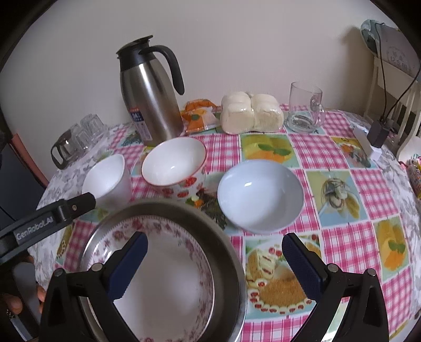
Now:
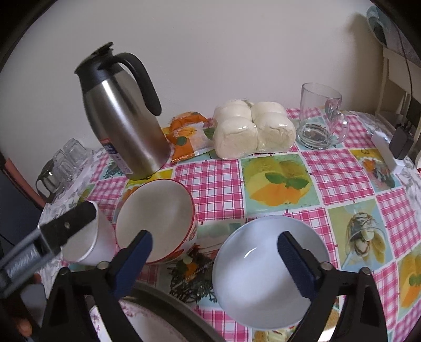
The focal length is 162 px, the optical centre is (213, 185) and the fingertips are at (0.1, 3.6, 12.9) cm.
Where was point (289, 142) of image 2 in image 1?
[278, 124]
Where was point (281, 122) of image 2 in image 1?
[272, 108]
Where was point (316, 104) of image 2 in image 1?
[305, 101]
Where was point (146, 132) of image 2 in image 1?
[167, 109]
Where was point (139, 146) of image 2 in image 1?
[160, 119]
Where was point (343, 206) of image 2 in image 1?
[319, 171]
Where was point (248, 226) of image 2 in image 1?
[246, 166]
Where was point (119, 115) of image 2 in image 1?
[148, 91]
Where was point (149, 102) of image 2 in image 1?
[176, 83]
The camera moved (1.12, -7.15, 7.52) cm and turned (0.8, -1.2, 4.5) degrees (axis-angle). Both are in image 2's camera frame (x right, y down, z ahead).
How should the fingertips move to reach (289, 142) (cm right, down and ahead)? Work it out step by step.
In image 1: (278, 124)
Lens distortion: too large to triangulate
Depth ≈ 25.3 cm
Right of the camera ≈ 13.3 cm
Down from the camera ≈ -7.5 cm
Offset = (right, down, depth) − fingertips = (13.3, -7.5, 25.3) − (0.1, 3.6, 12.9) = (13.2, -11.1, 12.4) cm
Is that point where the fingertips would close? no
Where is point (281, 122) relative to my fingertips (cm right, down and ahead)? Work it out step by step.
In image 1: (272, 108)
Lens distortion: too large to triangulate
Depth ≈ 23.1 cm
Right of the camera ≈ 11.1 cm
Down from the camera ≈ -10.1 cm
Offset = (right, down, depth) − fingertips = (11.1, -10.1, 23.1) − (0.1, 3.6, 12.9) = (11.0, -13.7, 10.2) cm
Is that point where the fingertips would close? no
